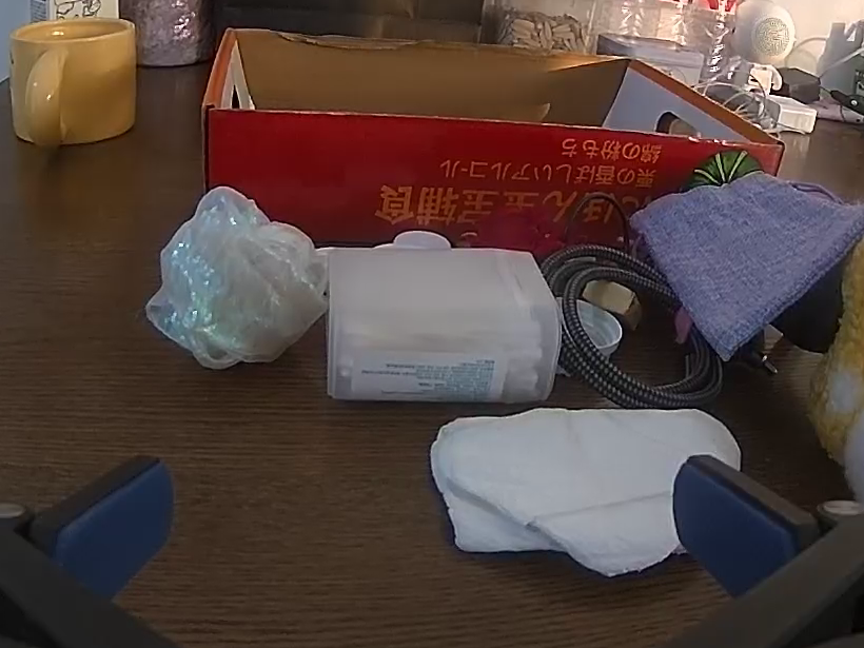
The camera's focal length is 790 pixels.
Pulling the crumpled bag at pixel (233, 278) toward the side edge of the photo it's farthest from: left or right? Right.
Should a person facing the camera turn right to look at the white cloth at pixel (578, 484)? No.
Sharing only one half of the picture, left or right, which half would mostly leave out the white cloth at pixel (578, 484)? Left.
